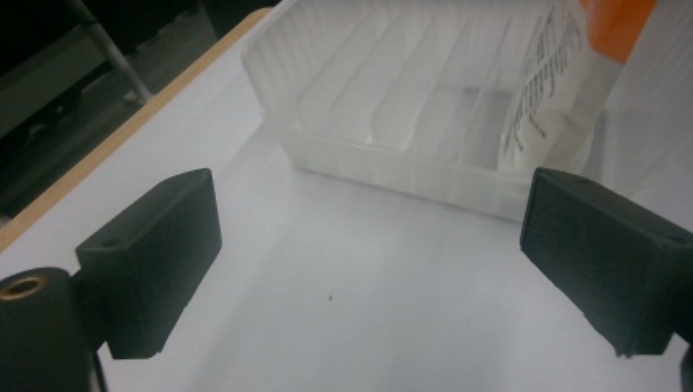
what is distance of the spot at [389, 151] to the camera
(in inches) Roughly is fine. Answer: 8 inches
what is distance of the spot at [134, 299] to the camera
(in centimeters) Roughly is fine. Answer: 6 centimeters
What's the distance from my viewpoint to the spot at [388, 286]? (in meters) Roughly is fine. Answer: 0.20 meters
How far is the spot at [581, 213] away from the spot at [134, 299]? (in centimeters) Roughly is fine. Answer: 9 centimeters
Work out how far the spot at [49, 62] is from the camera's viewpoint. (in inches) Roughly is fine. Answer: 51 inches
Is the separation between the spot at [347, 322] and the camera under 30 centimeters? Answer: yes
